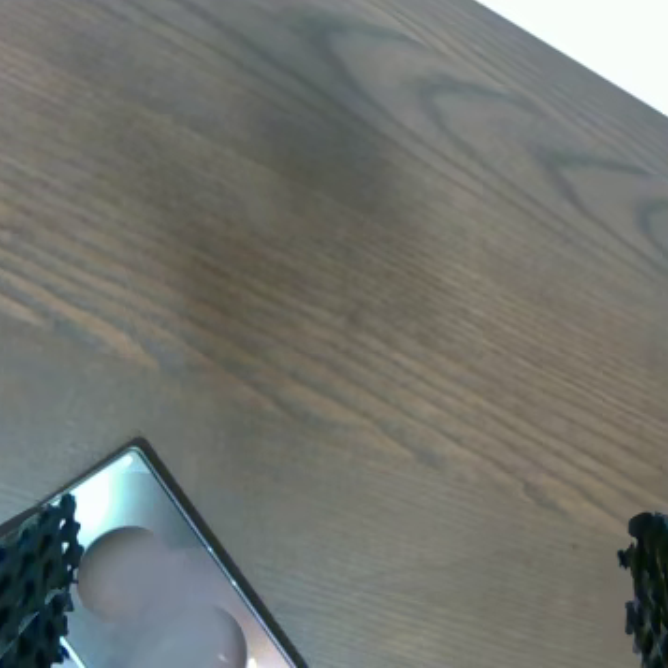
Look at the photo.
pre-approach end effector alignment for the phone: 10 centimeters left, 19 centimeters down
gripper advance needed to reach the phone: 14 centimeters
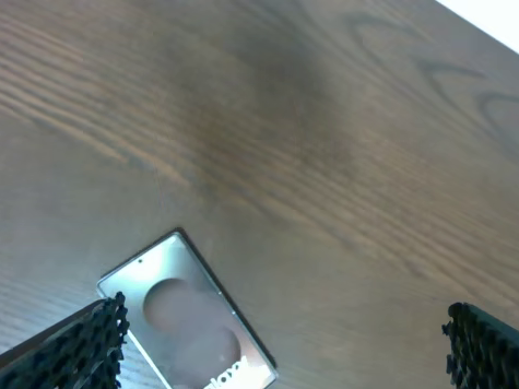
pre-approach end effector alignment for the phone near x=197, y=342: 8 centimeters left, 18 centimeters down
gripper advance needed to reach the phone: 15 centimeters
